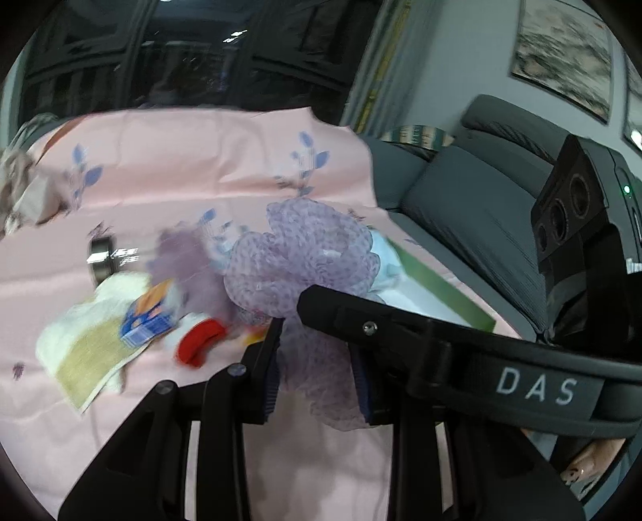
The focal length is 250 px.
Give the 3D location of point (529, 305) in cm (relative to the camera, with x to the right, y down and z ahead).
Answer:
(59.2, 12.0, 50.3)

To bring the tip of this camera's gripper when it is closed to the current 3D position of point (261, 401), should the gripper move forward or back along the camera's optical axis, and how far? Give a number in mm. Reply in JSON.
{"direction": "back", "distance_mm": 64}

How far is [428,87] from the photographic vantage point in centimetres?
101.7

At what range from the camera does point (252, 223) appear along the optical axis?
17.62 inches

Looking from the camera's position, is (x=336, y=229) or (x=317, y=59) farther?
(x=317, y=59)

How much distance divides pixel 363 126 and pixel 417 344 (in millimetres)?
1320

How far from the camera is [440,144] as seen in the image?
87.3 centimetres

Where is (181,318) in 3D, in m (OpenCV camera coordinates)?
(-0.130, 0.051, 0.198)

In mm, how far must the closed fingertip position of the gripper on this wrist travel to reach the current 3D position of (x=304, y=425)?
129

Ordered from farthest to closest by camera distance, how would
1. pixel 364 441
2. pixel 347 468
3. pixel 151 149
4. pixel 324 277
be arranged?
pixel 151 149, pixel 364 441, pixel 347 468, pixel 324 277

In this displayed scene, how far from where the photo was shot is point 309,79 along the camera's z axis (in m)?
1.04

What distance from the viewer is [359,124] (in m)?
1.15

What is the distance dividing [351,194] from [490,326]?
536 millimetres

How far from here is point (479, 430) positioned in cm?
4.6

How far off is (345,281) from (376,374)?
0.05 m

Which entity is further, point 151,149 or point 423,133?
point 423,133

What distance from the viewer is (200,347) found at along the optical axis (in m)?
0.20

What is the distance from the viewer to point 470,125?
2.577ft

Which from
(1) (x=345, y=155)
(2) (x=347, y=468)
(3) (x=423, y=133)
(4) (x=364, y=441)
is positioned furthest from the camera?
(3) (x=423, y=133)

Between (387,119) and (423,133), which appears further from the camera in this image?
(387,119)

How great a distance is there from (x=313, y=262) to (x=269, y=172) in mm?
507

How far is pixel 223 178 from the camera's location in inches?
20.48

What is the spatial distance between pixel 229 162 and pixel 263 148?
0.309ft

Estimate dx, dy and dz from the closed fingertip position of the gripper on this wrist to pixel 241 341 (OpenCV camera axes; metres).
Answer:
(-0.083, 0.047, 0.108)

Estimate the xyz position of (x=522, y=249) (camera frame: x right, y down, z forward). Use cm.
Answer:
(58.8, -4.0, 54.1)

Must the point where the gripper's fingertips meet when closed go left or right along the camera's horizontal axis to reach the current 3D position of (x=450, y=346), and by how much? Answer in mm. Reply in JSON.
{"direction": "right", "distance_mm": 34}

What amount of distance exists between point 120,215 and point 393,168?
837mm
